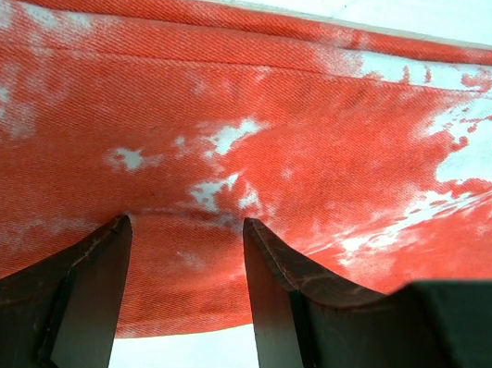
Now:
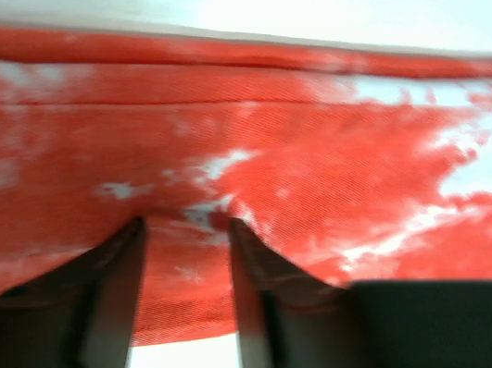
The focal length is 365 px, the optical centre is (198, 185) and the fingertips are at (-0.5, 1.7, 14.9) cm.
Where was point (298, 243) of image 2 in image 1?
[302, 226]
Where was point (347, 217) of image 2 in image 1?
[350, 200]
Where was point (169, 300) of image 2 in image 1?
[168, 289]
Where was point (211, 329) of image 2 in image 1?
[211, 322]
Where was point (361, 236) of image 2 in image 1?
[363, 221]
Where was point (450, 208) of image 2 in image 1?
[447, 195]
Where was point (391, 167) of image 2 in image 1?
[389, 151]
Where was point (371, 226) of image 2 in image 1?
[372, 211]
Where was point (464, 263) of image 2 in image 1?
[455, 263]
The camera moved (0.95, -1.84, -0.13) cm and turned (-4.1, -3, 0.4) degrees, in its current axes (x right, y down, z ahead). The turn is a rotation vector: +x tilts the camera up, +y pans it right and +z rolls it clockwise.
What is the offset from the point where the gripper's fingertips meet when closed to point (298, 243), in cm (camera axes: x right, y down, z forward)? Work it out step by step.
In image 1: (302, 226)
Lens distortion: small
Without the rotation = (302, 226) rotated by (4.1, 3, -0.4) degrees = (323, 199)
Parallax in y = 199 − 243 = -44 px
Pixels from centre = 199 − 185 = 14 px
Depth = (focal length × move down − pixels from centre × move ahead) / parallax = (365 × (-1.84) − 14 × (-0.13)) / (-44) = (-671.6 − (-1.82)) / (-44) = -669.78 / (-44) = 15.2 cm
Right of the camera = (x − centre x) × depth / focal length = (298 − 198) × 15.2 / 365 = 4.2 cm
Down from the camera = (y − centre y) × depth / focal length = (243 − 185) × 15.2 / 365 = 2.4 cm
Offset = (right, down, depth) − fingertips = (4.2, 2.4, 15.2) − (-0.5, 1.7, 14.9) = (4.7, 0.7, 0.3) cm
Is that point where the fingertips would close? maybe
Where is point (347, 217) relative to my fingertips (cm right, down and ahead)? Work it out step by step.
In image 1: (350, 200)
Lens distortion: small
Without the rotation = (350, 200) rotated by (4.1, 3, -0.4) degrees = (373, 173)
Parallax in y = 173 − 217 = -44 px
Pixels from centre = 173 − 185 = -12 px
Depth = (focal length × move down − pixels from centre × move ahead) / parallax = (365 × (-1.84) − (-12) × (-0.13)) / (-44) = (-671.6 − 1.56) / (-44) = -673.16 / (-44) = 15.3 cm
Right of the camera = (x − centre x) × depth / focal length = (347 − 198) × 15.3 / 365 = 6.2 cm
Down from the camera = (y − centre y) × depth / focal length = (217 − 185) × 15.3 / 365 = 1.3 cm
Offset = (right, down, depth) − fingertips = (6.2, 1.3, 15.3) − (-0.5, 1.7, 14.9) = (6.7, -0.4, 0.4) cm
Is that point where the fingertips would close? no
